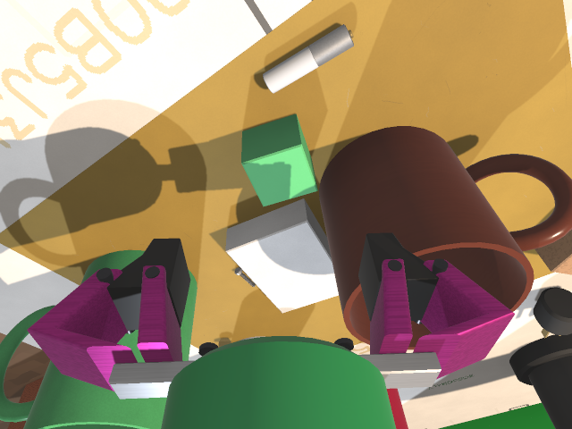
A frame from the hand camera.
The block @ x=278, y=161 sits 7.4 inches from the camera.
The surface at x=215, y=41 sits 7.0 inches from the camera.
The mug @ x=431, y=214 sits 6.4 inches from the camera.
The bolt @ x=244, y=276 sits 11.5 inches from the camera.
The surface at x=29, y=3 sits 6.3 inches from the camera.
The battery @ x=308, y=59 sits 6.9 inches from the camera.
